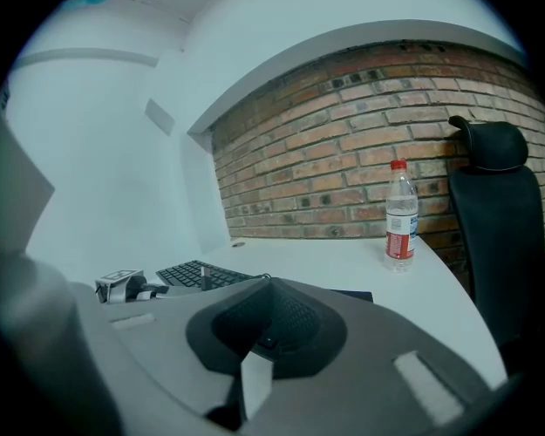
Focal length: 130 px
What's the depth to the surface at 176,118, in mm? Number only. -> 574
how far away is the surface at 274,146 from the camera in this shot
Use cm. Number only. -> 53.5
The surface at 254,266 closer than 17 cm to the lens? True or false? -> false
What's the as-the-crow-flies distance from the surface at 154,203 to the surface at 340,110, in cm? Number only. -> 99.1
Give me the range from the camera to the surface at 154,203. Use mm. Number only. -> 601
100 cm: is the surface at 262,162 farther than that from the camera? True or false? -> false
